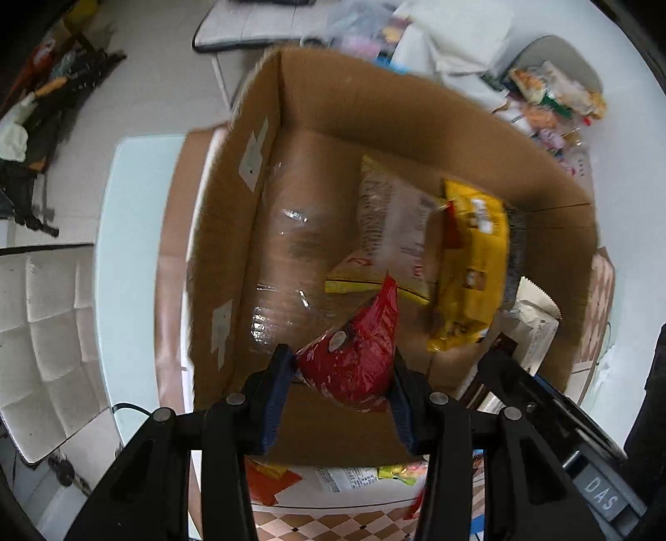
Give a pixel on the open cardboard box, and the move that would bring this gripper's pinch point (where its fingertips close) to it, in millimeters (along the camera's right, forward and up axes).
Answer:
(233, 233), offset (-65, 25, 67)

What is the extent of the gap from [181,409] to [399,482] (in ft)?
0.994

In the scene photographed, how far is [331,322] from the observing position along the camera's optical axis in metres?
0.222

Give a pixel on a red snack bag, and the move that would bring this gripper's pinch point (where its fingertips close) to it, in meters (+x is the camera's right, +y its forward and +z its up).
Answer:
(354,358), offset (0.007, -0.046, 0.009)

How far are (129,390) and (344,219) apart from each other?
306mm

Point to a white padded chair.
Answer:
(45, 333)

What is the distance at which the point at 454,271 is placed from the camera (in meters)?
0.216

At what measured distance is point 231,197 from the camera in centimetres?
13.5

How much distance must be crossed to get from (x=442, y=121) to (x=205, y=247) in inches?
7.00

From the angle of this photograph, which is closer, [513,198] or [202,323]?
[202,323]

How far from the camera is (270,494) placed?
0.671ft

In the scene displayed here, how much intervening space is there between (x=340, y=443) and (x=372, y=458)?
0.025m

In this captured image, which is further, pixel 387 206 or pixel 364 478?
pixel 364 478

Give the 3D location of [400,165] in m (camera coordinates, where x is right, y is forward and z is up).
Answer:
(0.061, 0.214, 0.109)

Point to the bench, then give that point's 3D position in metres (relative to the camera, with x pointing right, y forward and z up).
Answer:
(362, 495), at (0.039, 0.268, -0.302)

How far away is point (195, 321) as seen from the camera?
0.115 metres

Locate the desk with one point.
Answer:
(125,250)

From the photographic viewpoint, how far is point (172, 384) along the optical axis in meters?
0.211

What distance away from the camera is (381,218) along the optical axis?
17.7cm

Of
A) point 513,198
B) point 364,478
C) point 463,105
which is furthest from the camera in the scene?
point 364,478

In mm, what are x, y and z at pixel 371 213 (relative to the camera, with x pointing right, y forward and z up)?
(27, 184, 51)

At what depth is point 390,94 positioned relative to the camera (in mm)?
133

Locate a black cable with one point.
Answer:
(129, 406)
